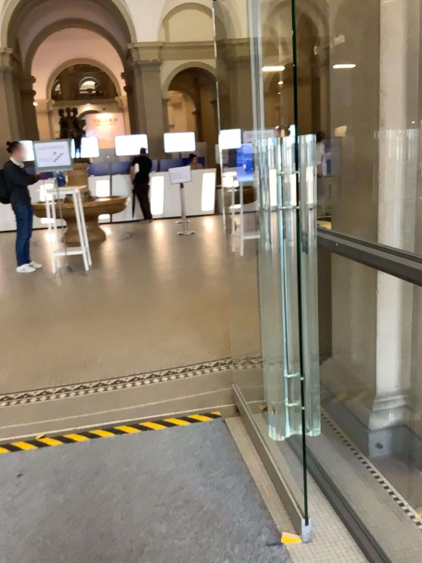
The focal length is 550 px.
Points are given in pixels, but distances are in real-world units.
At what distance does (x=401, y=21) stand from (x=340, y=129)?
1.92 ft

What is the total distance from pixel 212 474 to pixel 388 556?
0.88 m

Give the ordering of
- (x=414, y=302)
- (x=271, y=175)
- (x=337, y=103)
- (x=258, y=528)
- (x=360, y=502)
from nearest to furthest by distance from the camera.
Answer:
(x=271, y=175) < (x=258, y=528) < (x=360, y=502) < (x=414, y=302) < (x=337, y=103)

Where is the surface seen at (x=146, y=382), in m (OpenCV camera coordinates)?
(-0.45, 0.70, 3.77)

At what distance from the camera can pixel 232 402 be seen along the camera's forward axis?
3.38m

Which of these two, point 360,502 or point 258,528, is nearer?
point 258,528

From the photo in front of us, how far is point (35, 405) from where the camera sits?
3.50m

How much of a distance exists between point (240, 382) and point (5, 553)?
6.16 feet

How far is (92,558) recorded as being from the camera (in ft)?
6.90

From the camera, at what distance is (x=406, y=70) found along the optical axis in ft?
7.97

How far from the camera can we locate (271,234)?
6.59ft

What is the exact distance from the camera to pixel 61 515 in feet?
7.80

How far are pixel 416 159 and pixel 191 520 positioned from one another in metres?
1.85

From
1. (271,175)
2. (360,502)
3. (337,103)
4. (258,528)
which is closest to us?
(271,175)

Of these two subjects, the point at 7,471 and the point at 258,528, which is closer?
the point at 258,528

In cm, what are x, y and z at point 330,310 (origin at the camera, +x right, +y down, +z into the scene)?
(70, 17, 323)

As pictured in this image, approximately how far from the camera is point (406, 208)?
2.57 metres

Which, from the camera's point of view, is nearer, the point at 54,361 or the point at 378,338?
the point at 378,338

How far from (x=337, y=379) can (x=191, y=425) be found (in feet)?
2.85

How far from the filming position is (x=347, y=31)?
2.67 metres

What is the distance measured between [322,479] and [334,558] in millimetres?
488

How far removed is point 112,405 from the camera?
3448 millimetres

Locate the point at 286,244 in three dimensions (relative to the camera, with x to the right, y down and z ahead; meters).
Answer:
(0.27, -0.14, 2.00)
